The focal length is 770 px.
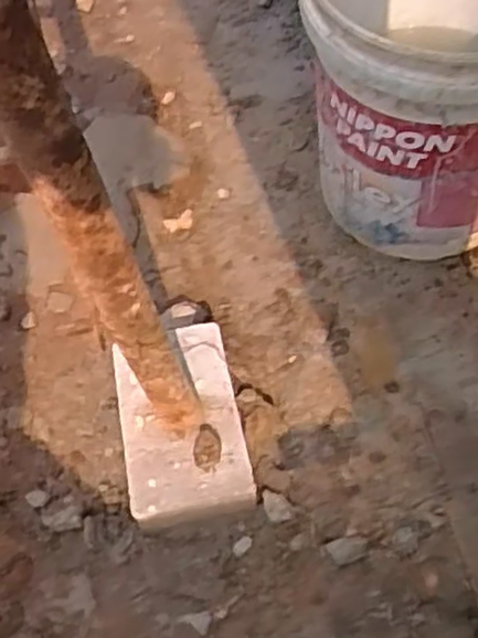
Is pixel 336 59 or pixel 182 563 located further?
pixel 182 563

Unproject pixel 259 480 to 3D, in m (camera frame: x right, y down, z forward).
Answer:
(0.024, 0.186, 0.913)

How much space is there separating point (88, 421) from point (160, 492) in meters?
0.194

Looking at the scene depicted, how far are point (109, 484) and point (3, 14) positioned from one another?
26.74 inches

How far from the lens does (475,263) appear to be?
1.048 m

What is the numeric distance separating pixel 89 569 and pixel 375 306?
0.483 m

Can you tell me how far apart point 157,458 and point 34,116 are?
50.4 centimetres

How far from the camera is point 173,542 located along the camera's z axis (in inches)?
35.68

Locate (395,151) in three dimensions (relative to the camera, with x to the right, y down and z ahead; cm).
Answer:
(17.9, -19.0, 86.2)

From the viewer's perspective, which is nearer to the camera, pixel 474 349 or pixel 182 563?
pixel 182 563

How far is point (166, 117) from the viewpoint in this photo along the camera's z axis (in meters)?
1.264

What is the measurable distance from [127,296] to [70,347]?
0.487 meters

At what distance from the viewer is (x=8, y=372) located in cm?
102.5

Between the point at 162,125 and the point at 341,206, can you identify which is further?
the point at 162,125

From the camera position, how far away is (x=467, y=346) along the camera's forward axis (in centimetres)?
99.8

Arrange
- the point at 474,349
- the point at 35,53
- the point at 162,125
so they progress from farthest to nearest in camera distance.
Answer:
the point at 162,125, the point at 474,349, the point at 35,53

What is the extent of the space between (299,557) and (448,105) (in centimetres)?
51.6

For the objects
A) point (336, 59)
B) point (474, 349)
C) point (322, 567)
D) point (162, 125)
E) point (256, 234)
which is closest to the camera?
point (336, 59)

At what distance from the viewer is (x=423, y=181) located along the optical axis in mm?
891

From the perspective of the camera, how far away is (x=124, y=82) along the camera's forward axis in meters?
1.277

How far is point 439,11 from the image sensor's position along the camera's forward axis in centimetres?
101.3

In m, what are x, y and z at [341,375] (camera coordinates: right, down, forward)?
(0.132, 0.072, 1.000)

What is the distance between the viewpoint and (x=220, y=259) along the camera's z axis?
3.618ft
